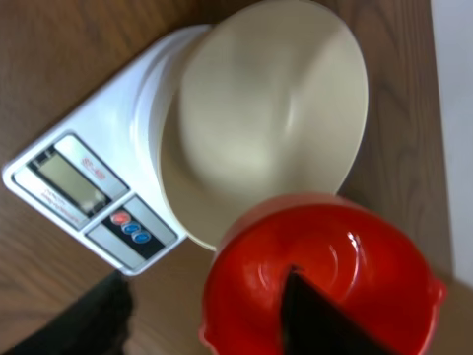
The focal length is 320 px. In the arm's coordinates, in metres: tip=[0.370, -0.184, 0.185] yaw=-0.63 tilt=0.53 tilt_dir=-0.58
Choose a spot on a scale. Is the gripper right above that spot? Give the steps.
Scale: at (82, 174)
Going straight down, the gripper lands at: (85, 137)
Gap right in the image ≈ -0.005 m
Gap up in the image ≈ -0.029 m
Image right, in the arm's axes = (cos(yaw), sin(yaw)) = (cos(-0.63), sin(-0.63)) = (0.808, -0.589)
Image up, in the arm's axes = (-sin(yaw), cos(yaw)) = (0.589, 0.808)
Move = gap right × image right + gap up × image up = -0.005 × (0.808, -0.589) + (-0.029) × (0.589, 0.808) = (-0.021, -0.020) m
New position = tip + move = (0.370, -0.184) + (-0.021, -0.020) = (0.349, -0.204) m
Length of the move = √((-0.021)² + (-0.020)²) = 0.029 m
Lined up (within 0.02 m)? 0.029 ≥ 0.02, so no
